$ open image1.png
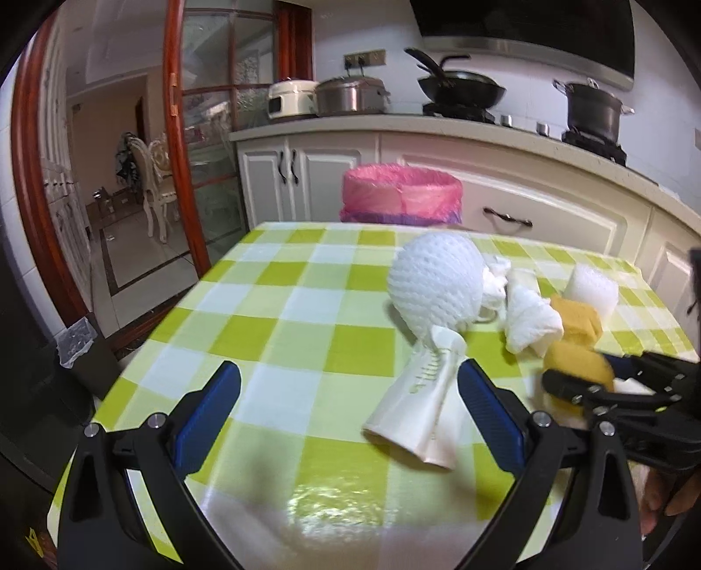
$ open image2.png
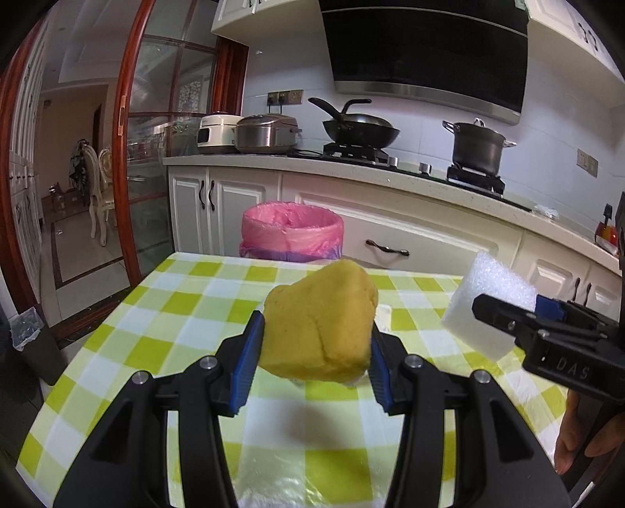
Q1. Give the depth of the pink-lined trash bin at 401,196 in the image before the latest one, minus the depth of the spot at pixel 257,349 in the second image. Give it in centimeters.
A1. 32.8

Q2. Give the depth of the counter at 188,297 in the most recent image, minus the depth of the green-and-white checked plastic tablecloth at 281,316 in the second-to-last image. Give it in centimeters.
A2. 8.6

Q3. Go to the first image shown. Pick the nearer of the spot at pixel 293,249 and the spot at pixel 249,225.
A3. spot at pixel 293,249

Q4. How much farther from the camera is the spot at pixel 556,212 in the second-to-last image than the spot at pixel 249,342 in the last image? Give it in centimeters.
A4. 36.7

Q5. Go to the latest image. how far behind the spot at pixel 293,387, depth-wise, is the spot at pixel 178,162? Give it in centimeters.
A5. 72.5

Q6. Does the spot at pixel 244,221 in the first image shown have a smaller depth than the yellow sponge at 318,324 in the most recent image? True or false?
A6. False

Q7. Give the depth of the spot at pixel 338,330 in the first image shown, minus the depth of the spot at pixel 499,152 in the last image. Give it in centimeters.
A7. -32.1

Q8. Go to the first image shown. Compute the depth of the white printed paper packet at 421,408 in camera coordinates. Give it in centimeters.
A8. 13.4

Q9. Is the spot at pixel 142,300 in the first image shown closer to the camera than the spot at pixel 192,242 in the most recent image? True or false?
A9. False

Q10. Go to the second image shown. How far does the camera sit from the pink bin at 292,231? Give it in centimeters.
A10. 47.9

